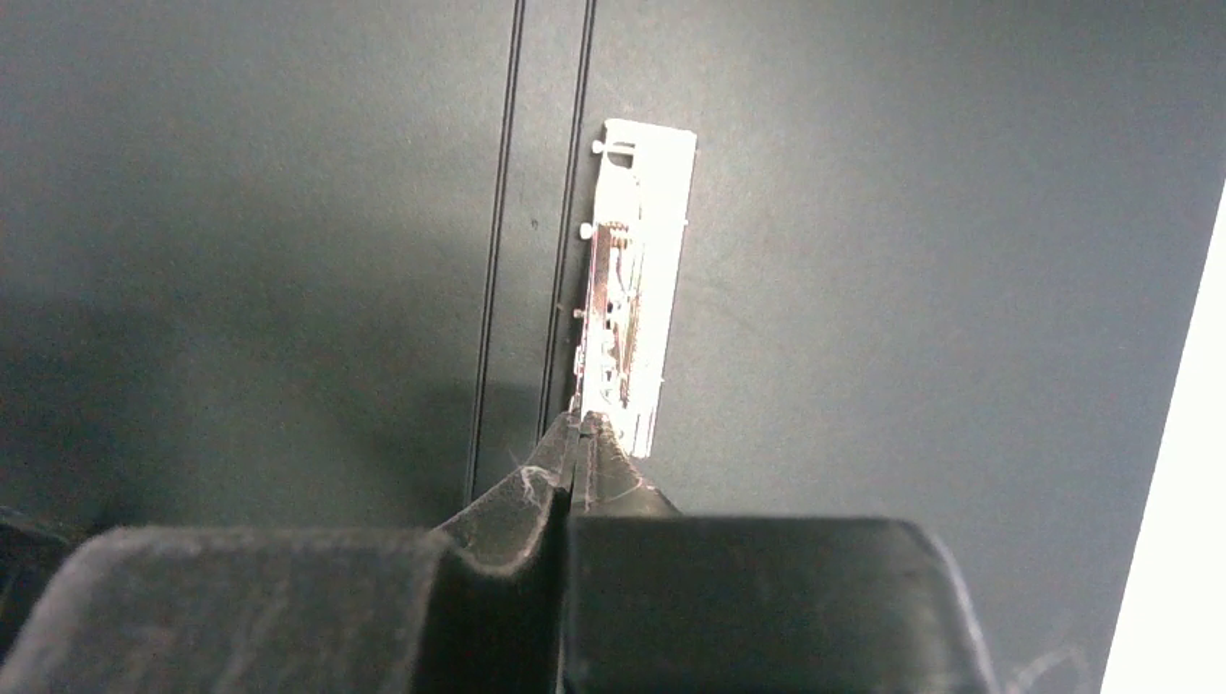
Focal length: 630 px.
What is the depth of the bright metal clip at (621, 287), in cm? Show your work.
True span ≈ 2.6 cm
Endpoints: (589, 282), (673, 295)
Apparent span = √((673 - 589)² + (295 - 282)²) = 85 px
Distance from the camera = focal length × true span / apparent span = 630 × 2.6 / 85 = 19.3 cm
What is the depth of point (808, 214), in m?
0.196
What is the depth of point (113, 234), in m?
0.162
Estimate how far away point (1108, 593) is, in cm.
24.5
